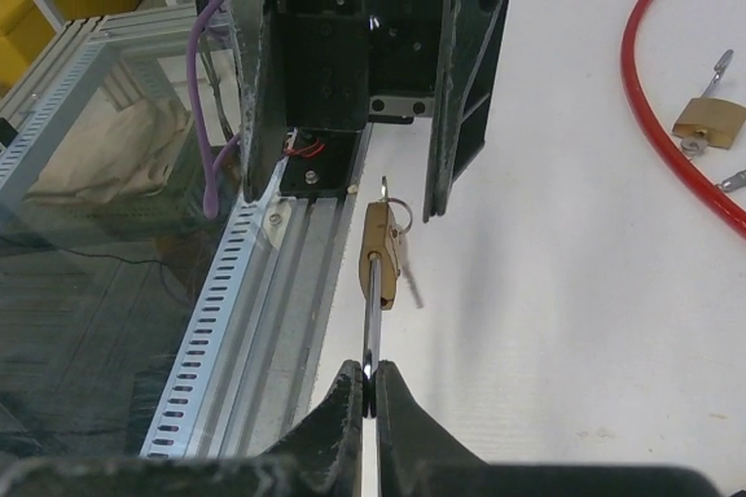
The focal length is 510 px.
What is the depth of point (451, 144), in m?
0.180
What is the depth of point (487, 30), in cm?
18.6
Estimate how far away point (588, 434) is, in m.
0.322
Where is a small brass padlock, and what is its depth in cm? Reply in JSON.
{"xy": [709, 122], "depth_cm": 42.1}
